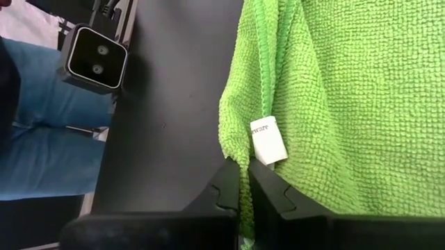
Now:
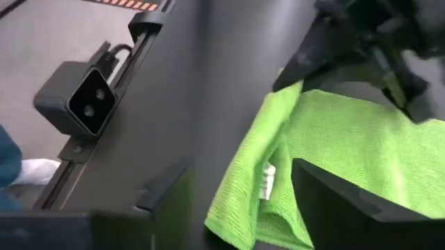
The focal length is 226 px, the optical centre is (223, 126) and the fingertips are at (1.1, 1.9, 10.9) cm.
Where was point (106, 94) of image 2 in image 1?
[110, 48]
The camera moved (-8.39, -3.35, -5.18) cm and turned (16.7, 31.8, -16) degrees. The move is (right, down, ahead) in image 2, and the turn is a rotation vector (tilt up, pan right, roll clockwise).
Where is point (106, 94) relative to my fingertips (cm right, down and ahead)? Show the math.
Same point in image 1: (110, 48)
Lens distortion: small
Corrected for the turn = (110, 48) rotated by (-16.7, -31.8, 16) degrees = (-69, 31)
Shift in x = -69 - 106 = -175 px
Pixels from centre = -69 - 223 = -292 px
Depth = (focal length * move right - pixels from centre * move ahead) / shift = (226 * (-8.39) - (-292) * (-5.18)) / (-175) = (-1896.14 - 1512.56) / (-175) = -3408.7 / (-175) = 19.5 cm
Right of the camera = (x - centre x) * depth / focal length = (106 - 223) * 19.5 / 226 = -10.1 cm
Down from the camera = (y - centre y) * depth / focal length = (94 - 126) * 19.5 / 226 = -2.8 cm
From the fingertips = (right, down, depth) - fingertips = (-10.1, -2.8, 19.5) - (1.1, 1.9, 10.9) = (-11.2, -4.7, 8.6) cm
Between the fingers? no
